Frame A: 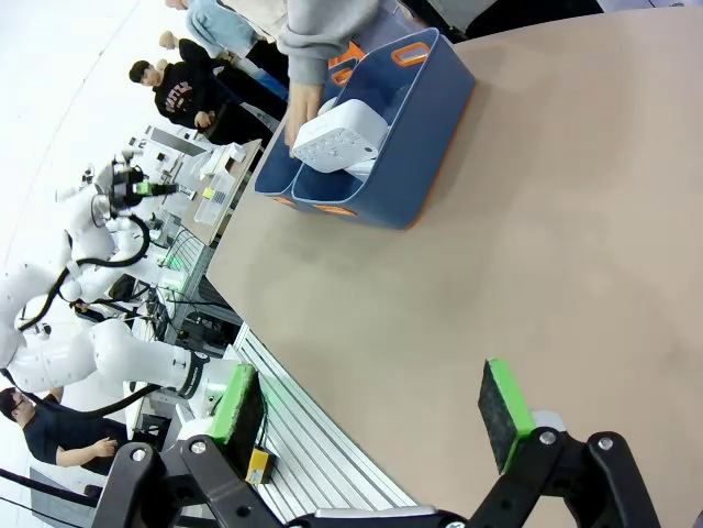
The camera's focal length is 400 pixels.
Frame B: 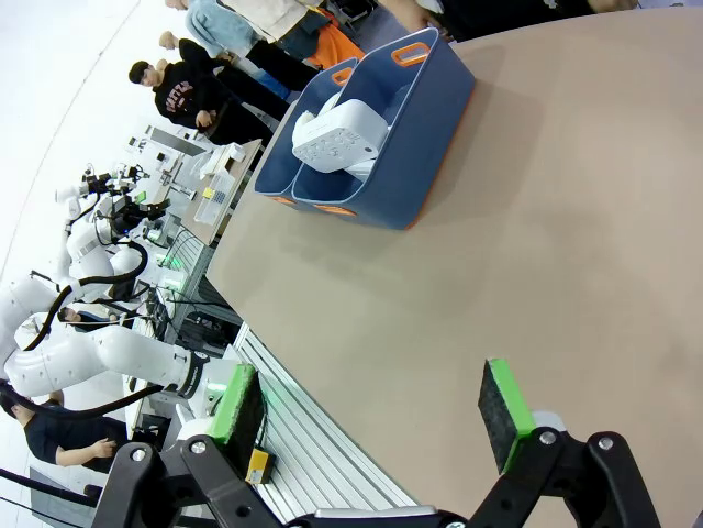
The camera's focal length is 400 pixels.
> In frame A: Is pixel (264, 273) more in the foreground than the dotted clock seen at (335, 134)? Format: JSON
{"result": false}
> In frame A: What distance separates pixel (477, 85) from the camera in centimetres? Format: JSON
{"result_cm": 49.6}
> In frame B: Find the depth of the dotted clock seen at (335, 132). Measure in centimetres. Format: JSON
{"result_cm": 47.5}
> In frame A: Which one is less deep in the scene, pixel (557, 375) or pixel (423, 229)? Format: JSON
{"result": "pixel (557, 375)"}
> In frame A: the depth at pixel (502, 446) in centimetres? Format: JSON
{"result_cm": 10.3}
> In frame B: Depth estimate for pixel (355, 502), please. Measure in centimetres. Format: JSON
{"result_cm": 53.3}
